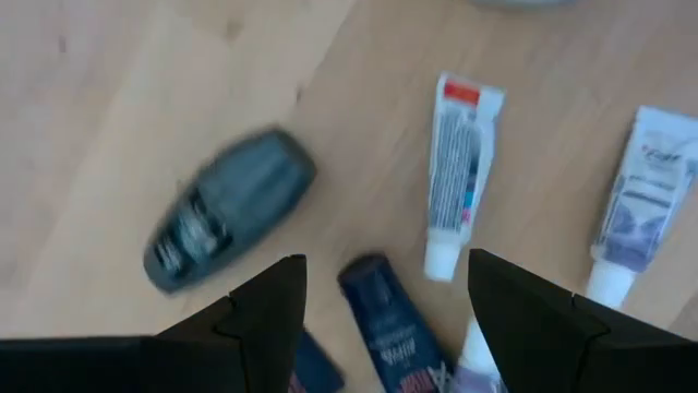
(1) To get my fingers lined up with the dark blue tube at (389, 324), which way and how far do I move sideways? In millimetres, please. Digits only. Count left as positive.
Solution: -9
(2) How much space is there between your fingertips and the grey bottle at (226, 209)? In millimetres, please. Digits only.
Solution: 87
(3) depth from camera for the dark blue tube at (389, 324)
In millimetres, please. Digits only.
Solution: 178
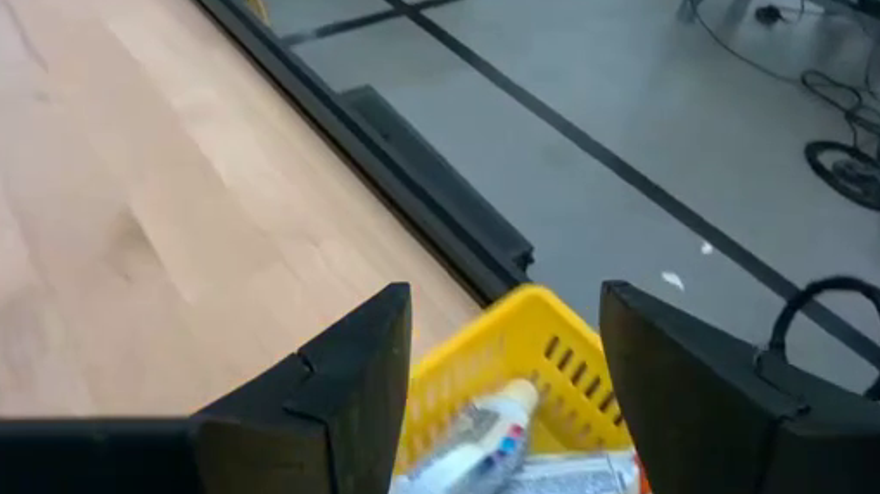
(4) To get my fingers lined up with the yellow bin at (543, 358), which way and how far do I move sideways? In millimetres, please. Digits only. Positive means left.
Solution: -25
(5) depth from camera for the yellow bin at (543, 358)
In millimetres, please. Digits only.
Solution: 217
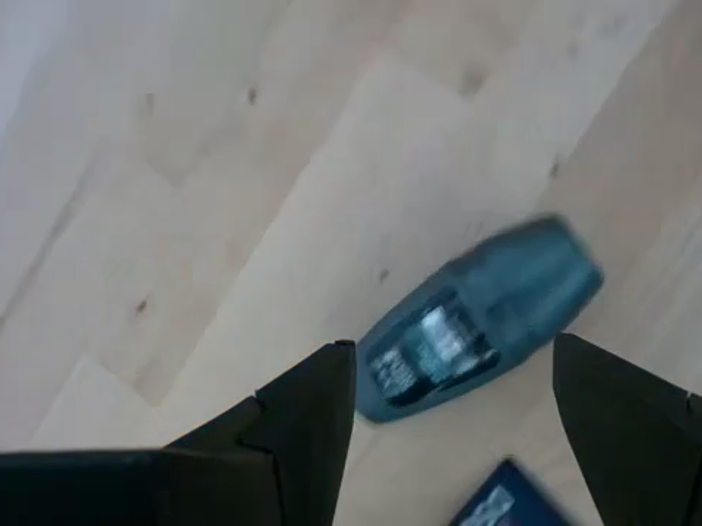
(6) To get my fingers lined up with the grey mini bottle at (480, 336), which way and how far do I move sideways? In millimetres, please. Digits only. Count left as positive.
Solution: -15
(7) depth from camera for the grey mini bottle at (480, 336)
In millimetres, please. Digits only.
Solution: 163
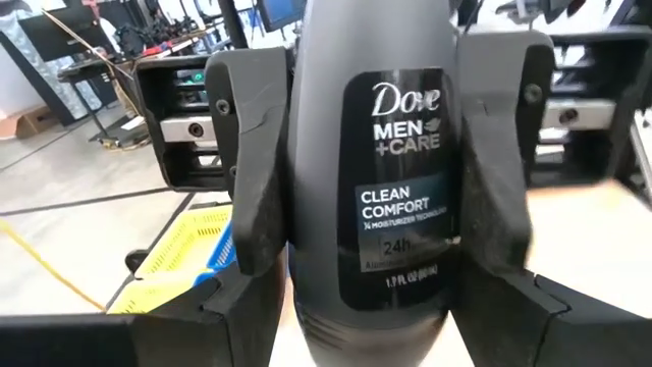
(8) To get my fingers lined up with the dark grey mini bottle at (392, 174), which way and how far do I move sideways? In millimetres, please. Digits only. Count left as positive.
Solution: -4
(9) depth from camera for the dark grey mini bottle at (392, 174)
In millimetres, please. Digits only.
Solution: 72
